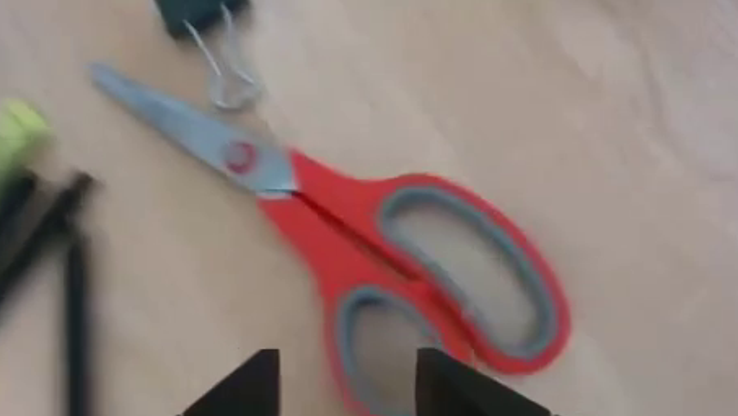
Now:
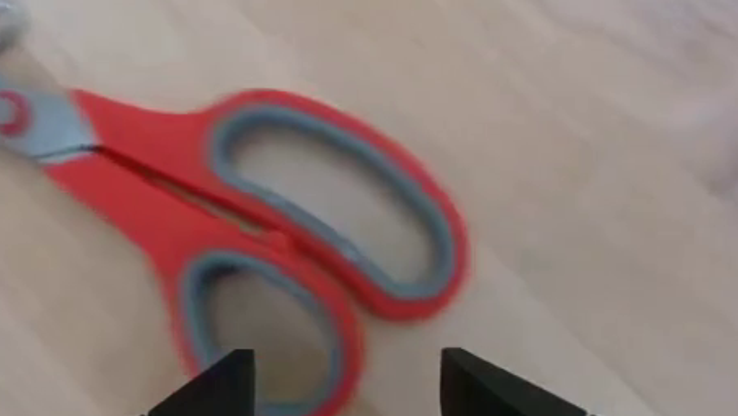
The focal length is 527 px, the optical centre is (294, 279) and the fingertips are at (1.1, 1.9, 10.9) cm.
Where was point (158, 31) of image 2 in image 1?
[358, 117]
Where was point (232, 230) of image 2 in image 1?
[385, 274]
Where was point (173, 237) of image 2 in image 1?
[339, 270]
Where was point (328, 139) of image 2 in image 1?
[471, 220]
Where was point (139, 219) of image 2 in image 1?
[318, 251]
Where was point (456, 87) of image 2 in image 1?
[586, 199]
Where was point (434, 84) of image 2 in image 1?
[567, 193]
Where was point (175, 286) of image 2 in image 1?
[333, 306]
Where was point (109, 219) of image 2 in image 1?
[295, 247]
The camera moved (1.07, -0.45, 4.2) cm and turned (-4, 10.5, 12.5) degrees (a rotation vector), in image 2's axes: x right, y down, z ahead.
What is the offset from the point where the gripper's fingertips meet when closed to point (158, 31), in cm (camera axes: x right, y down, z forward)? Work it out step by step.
Match in image 1: (358, 117)
Lens distortion: small
Without the rotation = (358, 117) rotated by (4, -10.5, -12.5) degrees = (221, 76)
Shift in x = 221 − 158 = 63 px
Pixels from centre = 221 − 294 = -73 px
Depth = (focal length × move right − pixels from centre × move ahead) ÷ shift = (527 × 1.07 − (-73) × 4.2) ÷ 63 = (563.89 − (-306.6)) ÷ 63 = 870.49 ÷ 63 = 13.8 cm
Right of the camera = (x − centre x) × depth ÷ focal length = (158 − 294) × 13.8 ÷ 527 = -3.6 cm
Down from the camera = (y − centre y) × depth ÷ focal length = (31 − 279) × 13.8 ÷ 527 = -6.5 cm
From the fingertips = (right, down, depth) − fingertips = (-3.6, -6.5, 13.8) − (1.1, 1.9, 10.9) = (-4.7, -8.4, 2.9) cm
Between the fingers? no
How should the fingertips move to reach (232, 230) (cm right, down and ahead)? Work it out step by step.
Match in image 1: (385, 274)
Lens distortion: small
Without the rotation = (385, 274) rotated by (4, -10.5, -12.5) degrees = (281, 229)
Shift in x = 281 − 232 = 49 px
Pixels from centre = 281 − 294 = -13 px
Depth = (focal length × move right − pixels from centre × move ahead) ÷ shift = (527 × 1.07 − (-13) × 4.2) ÷ 49 = (563.89 − (-54.6)) ÷ 49 = 618.49 ÷ 49 = 12.6 cm
Right of the camera = (x − centre x) × depth ÷ focal length = (232 − 294) × 12.6 ÷ 527 = -1.5 cm
Down from the camera = (y − centre y) × depth ÷ focal length = (230 − 279) × 12.6 ÷ 527 = -1.2 cm
From the fingertips = (right, down, depth) − fingertips = (-1.5, -1.2, 12.6) − (1.1, 1.9, 10.9) = (-2.6, -3.1, 1.7) cm
Between the fingers? no
